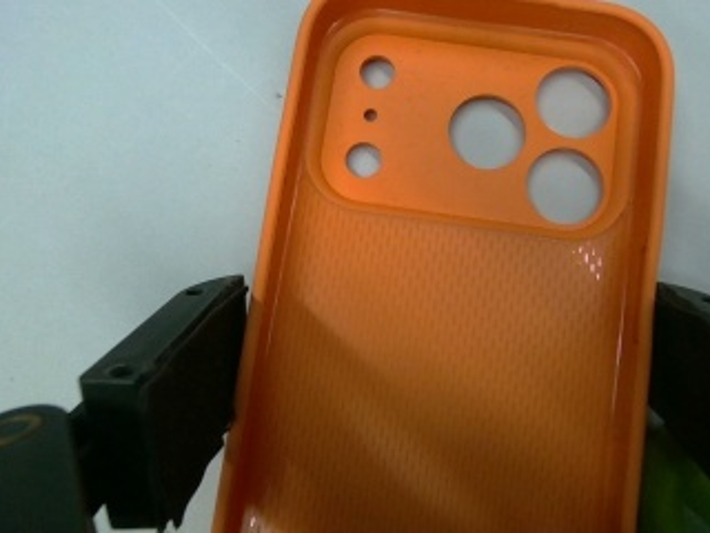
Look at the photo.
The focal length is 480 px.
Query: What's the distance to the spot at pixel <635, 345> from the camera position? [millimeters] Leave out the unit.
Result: 80
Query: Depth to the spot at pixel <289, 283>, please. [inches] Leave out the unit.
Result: 3.6
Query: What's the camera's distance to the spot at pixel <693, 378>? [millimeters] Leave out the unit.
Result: 68
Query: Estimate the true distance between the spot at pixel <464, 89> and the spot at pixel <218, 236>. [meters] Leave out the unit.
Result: 0.061
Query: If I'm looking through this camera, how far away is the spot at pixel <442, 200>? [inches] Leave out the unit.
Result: 3.5
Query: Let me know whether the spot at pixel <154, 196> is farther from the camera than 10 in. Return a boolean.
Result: False
